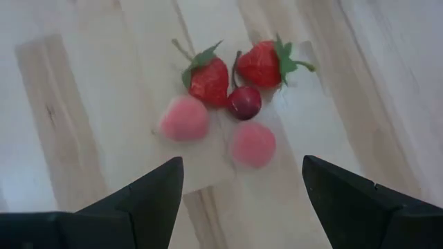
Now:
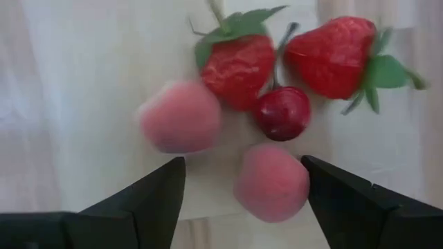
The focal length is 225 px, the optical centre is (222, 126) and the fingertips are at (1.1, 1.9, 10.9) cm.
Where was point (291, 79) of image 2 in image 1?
[245, 84]
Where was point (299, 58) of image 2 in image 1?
[243, 68]
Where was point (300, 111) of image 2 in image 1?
[254, 98]
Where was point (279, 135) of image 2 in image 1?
[245, 116]
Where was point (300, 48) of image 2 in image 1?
[242, 63]
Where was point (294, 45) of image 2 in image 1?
[240, 62]
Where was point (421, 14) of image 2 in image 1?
[311, 32]
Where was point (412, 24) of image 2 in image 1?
[308, 38]
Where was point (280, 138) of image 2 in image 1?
[247, 117]
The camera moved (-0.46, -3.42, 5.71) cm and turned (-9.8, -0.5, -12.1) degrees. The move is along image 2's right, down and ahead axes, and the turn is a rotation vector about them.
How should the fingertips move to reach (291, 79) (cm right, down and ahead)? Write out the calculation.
Same point in image 1: (245, 84)
Lens distortion: small
Corrected for the turn = (245, 84) rotated by (9.8, 0.5, 12.1) degrees = (261, 49)
Shift in x = 261 - 291 = -30 px
Pixels from centre = 261 - 222 = 39 px
Depth = (focal length · move right - pixels from centre · move ahead) / shift = (225 · (-0.46) - 39 · 5.71) / (-30) = (-103.5 - 222.69) / (-30) = -326.19 / (-30) = 10.9 cm
Right of the camera = (x - centre x) · depth / focal length = (291 - 222) · 10.9 / 225 = 3.3 cm
Down from the camera = (y - centre y) · depth / focal length = (79 - 126) · 10.9 / 225 = -2.3 cm
Offset = (right, down, depth) - fingertips = (3.3, -2.3, 10.9) - (1.1, 1.9, 10.9) = (2.2, -4.2, 0.0) cm
Would closing now pinch that exact spot? no
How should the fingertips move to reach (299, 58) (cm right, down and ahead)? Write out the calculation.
Same point in image 1: (243, 68)
Lens distortion: small
Corrected for the turn = (243, 68) rotated by (9.8, 0.5, 12.1) degrees = (263, 31)
Shift in x = 263 - 299 = -36 px
Pixels from centre = 263 - 222 = 41 px
Depth = (focal length · move right - pixels from centre · move ahead) / shift = (225 · (-0.46) - 41 · 5.71) / (-36) = (-103.5 - 234.11) / (-36) = -337.61 / (-36) = 9.4 cm
Right of the camera = (x - centre x) · depth / focal length = (299 - 222) · 9.4 / 225 = 3.2 cm
Down from the camera = (y - centre y) · depth / focal length = (58 - 126) · 9.4 / 225 = -2.8 cm
Offset = (right, down, depth) - fingertips = (3.2, -2.8, 9.4) - (1.1, 1.9, 10.9) = (2.1, -4.7, -1.5) cm
Would closing now pinch that exact spot? no
